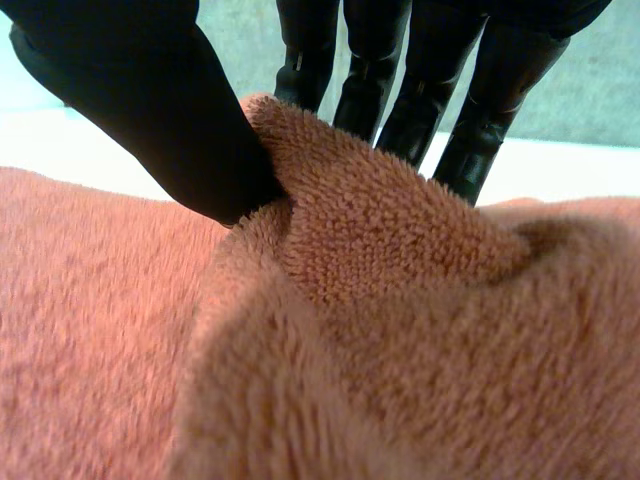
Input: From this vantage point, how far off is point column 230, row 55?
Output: Estimated at 584 mm.
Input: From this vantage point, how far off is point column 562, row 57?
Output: Estimated at 413 mm.
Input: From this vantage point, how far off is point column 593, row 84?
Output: Estimated at 410 mm.
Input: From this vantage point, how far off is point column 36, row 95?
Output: Estimated at 715 mm.
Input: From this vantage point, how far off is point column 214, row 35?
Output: Estimated at 584 mm.
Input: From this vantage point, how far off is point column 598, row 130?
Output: Estimated at 422 mm.
